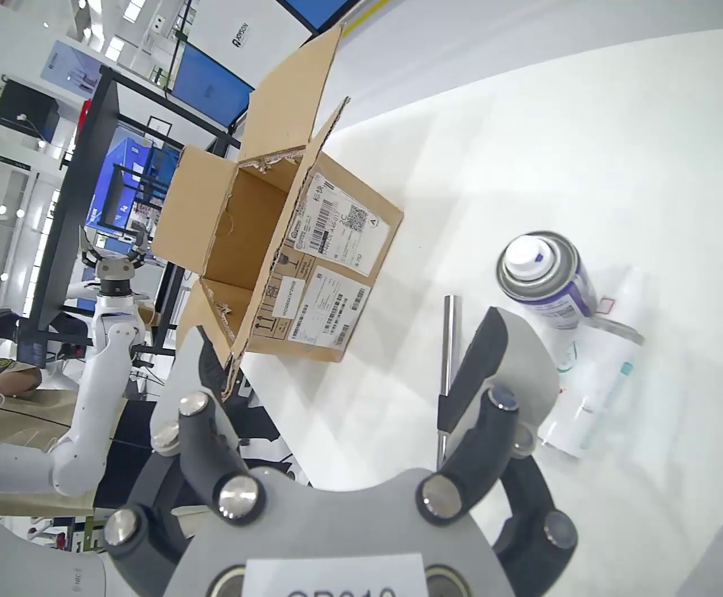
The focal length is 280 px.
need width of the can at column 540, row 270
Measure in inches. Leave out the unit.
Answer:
1.7
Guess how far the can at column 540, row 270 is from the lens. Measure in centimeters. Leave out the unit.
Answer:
14.5
